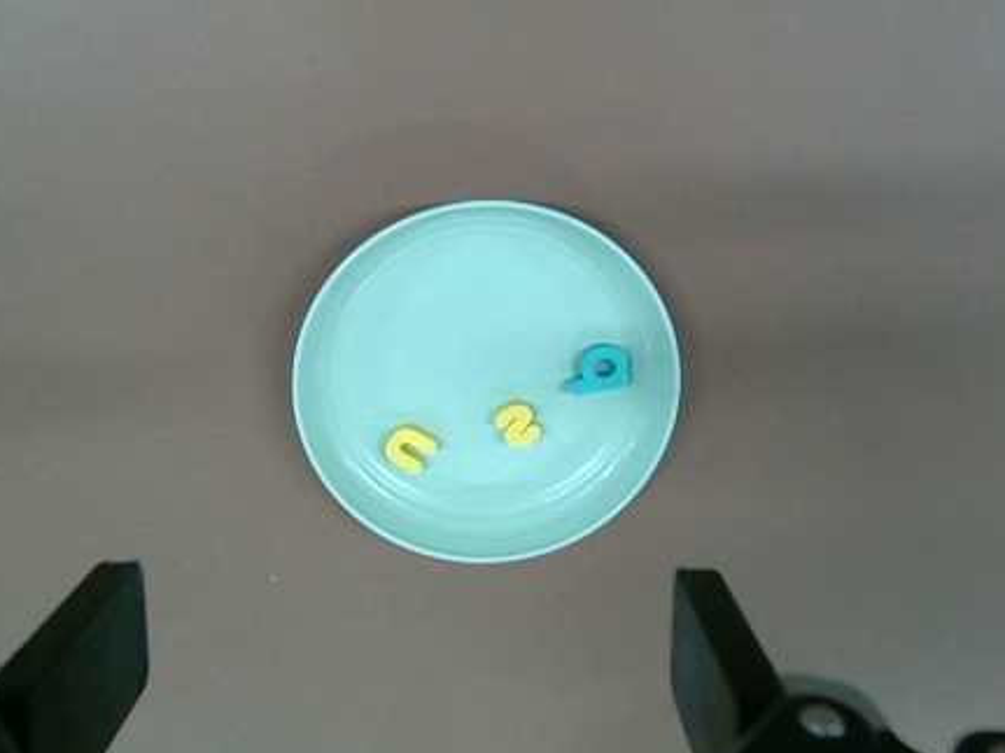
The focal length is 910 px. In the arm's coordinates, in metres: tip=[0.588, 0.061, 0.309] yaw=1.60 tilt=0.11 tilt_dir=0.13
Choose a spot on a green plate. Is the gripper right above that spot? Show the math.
Green plate: at (425, 290)
Where the gripper would land: (442, 247)
Error right in the image ~ -0.009 m
Error up in the image ~ -0.023 m
Image right, in the arm's axes = (cos(yaw), sin(yaw)) = (cos(1.60), sin(1.60)) = (-0.029, 1.000)
Image up, in the arm's axes = (-sin(yaw), cos(yaw)) = (-1.000, -0.029)
Move = error right * image right + error up * image up = -0.009 * (-0.029, 1.000) + (-0.023) * (-1.000, -0.029) = (0.023, -0.008) m
Goal = tip + move = (0.588, 0.061) + (0.023, -0.008) = (0.611, 0.053) m
Distance to move = sqrt(0.023**2 + (-0.008)**2) = 0.024 m
Lined up (within 0.02 m)? 0.024 >= 0.02, so no
